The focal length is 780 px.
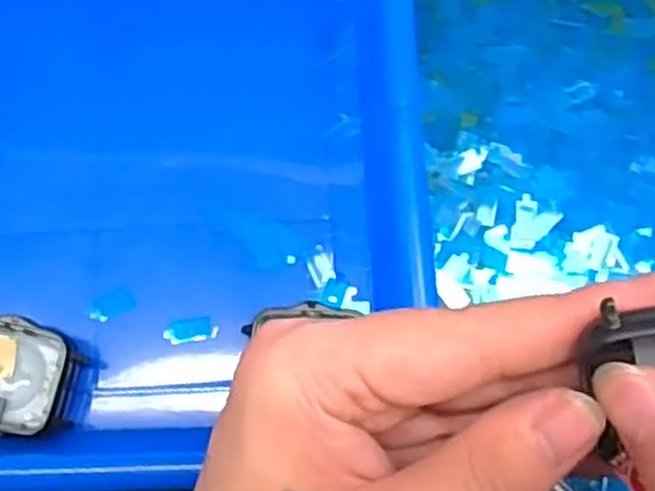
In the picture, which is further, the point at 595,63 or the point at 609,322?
the point at 595,63

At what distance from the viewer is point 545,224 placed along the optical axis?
0.298 m

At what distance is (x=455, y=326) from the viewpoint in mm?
165

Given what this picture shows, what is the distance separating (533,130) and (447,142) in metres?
0.033

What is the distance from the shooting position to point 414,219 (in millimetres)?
275

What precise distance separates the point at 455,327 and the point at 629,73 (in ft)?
0.637

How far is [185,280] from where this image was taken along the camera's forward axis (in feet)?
0.973

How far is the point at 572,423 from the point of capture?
0.537 feet

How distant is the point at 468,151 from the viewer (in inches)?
12.01

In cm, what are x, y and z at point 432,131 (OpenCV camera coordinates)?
(4.1, -4.4, 30.8)

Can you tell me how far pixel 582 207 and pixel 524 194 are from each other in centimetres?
2.2

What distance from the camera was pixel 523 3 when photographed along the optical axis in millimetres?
323

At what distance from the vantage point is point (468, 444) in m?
0.169

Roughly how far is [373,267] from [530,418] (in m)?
0.129

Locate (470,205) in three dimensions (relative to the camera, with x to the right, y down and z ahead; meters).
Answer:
(0.054, -0.015, 0.301)

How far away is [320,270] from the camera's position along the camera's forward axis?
0.295m

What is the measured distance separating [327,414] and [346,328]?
0.019m

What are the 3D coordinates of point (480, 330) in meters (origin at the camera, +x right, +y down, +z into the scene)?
(0.032, 0.018, 0.163)

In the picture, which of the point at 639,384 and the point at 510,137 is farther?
the point at 510,137

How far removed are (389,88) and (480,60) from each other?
2.00 inches

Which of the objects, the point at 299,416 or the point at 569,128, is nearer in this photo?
the point at 299,416
